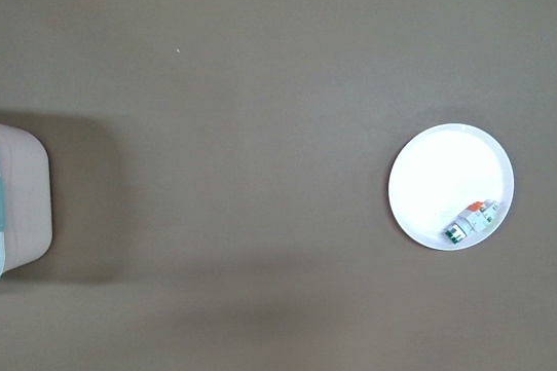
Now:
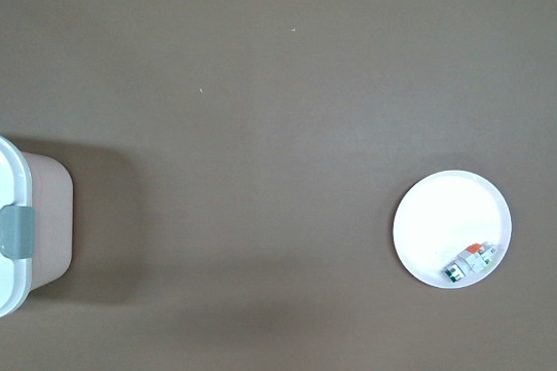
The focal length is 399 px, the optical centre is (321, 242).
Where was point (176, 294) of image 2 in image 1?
[164, 269]
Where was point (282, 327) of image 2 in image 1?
[276, 299]
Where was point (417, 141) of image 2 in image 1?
[411, 94]
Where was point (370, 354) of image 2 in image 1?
[370, 323]
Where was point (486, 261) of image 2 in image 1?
[488, 219]
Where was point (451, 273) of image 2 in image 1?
[452, 234]
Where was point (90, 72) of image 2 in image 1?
[58, 35]
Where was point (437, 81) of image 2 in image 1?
[429, 29]
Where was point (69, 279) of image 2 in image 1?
[50, 256]
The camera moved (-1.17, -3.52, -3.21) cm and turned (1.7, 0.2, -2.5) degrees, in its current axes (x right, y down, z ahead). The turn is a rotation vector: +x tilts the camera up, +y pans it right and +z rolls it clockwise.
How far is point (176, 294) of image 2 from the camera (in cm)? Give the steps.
In image 1: (164, 269)
Lens distortion: small
Corrected for the turn = (164, 269) rotated by (-1.7, -0.2, 2.5) degrees = (161, 274)
Shift in y = 274 - 294 = -20 px
Pixels from centre = 274 - 242 = 32 px
Depth = (focal length * move down - pixels from centre * move ahead) / shift = (399 * (-3.52) - 32 * (-3.21)) / (-20) = (-1404.48 - (-102.72)) / (-20) = -1301.76 / (-20) = 65.1 cm
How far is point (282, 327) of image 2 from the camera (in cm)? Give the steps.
In image 1: (276, 299)
Lens distortion: small
Corrected for the turn = (276, 299) rotated by (-1.7, -0.2, 2.5) degrees = (272, 309)
Shift in y = 309 - 327 = -18 px
Pixels from centre = 309 - 242 = 67 px
Depth = (focal length * move down - pixels from centre * move ahead) / shift = (399 * (-3.52) - 67 * (-3.21)) / (-18) = (-1404.48 - (-215.07)) / (-18) = -1189.41 / (-18) = 66.1 cm
